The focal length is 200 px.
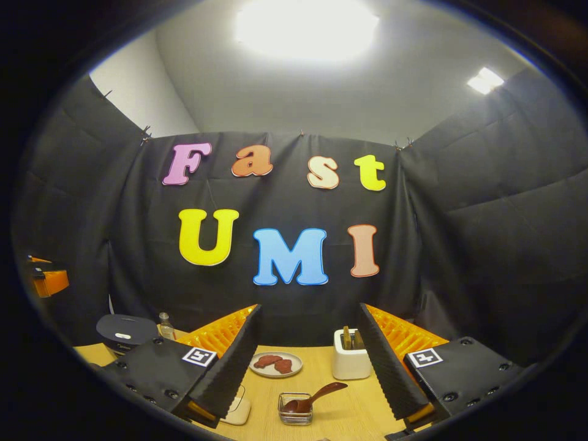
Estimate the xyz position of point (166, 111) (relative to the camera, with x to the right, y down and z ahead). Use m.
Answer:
(-1.831, -1.715, 1.911)

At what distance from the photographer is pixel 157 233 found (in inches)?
34.59

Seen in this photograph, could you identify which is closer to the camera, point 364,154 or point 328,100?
point 364,154

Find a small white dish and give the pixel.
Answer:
(238, 410)

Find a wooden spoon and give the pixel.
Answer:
(315, 397)

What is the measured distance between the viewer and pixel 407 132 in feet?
7.968

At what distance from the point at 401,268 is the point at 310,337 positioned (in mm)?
619

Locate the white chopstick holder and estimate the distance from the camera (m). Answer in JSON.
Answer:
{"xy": [350, 361], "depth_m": 0.418}

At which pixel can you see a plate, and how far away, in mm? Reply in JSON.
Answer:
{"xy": [276, 364], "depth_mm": 546}

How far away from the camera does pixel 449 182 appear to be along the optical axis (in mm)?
768

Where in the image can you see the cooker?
(122, 331)

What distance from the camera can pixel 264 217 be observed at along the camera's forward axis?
0.992 m

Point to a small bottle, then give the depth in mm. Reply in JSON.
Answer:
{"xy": [166, 326], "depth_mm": 548}

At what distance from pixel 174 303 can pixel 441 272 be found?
4.475 feet

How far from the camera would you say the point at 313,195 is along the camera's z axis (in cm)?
105.5

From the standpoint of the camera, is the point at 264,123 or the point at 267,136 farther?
the point at 264,123

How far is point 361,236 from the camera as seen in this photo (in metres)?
0.987

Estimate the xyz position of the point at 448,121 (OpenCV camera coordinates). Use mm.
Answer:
(884, -678, 752)

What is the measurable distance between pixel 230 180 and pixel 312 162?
49.2 cm

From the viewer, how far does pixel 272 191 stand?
1049mm

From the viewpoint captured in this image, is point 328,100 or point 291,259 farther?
point 328,100

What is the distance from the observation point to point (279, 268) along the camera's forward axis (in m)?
0.904

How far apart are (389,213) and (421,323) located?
72.2 centimetres
